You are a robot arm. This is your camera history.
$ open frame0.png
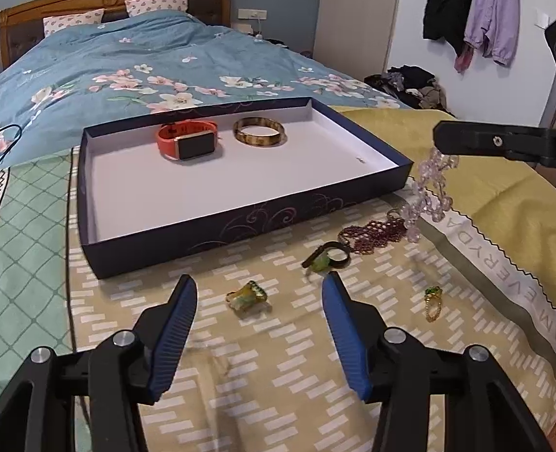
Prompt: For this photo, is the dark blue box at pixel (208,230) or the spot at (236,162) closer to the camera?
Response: the dark blue box at pixel (208,230)

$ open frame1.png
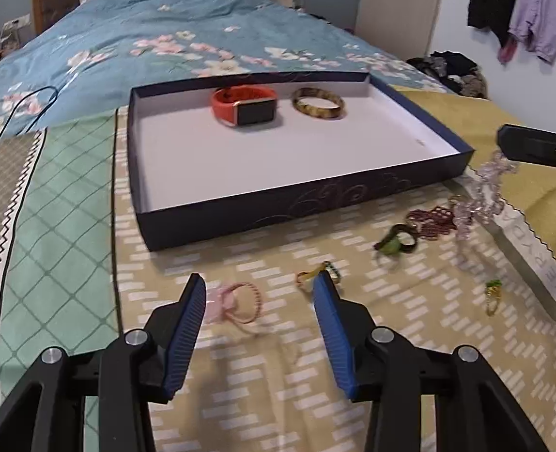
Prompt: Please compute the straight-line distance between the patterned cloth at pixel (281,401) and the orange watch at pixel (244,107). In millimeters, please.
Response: approximately 230 millimetres

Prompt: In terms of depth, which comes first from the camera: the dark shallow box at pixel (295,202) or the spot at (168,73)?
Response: the dark shallow box at pixel (295,202)

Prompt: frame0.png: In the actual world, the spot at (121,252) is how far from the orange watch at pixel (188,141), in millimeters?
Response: approximately 145 millimetres

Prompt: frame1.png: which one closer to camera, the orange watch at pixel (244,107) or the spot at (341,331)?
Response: the spot at (341,331)

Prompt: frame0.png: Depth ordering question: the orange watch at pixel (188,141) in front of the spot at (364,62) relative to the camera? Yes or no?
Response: yes

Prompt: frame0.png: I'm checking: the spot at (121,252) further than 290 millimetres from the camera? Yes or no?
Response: no

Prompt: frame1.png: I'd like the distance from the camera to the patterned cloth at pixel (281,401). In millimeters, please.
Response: approximately 120 millimetres

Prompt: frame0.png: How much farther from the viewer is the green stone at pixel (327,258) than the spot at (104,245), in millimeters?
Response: approximately 46 millimetres

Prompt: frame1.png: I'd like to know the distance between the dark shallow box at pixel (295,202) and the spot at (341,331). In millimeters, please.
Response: approximately 109 millimetres

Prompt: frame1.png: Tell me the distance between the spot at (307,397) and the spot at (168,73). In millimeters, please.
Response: approximately 533 millimetres

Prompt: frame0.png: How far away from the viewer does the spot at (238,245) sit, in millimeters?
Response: approximately 211 millimetres

